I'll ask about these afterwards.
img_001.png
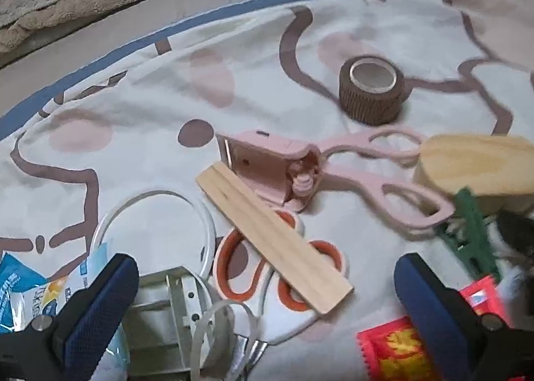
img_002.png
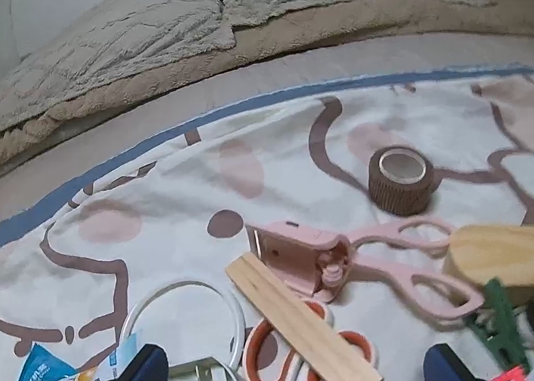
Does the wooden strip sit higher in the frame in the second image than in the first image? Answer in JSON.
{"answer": "no"}
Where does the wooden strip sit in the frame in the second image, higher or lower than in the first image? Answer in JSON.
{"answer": "lower"}
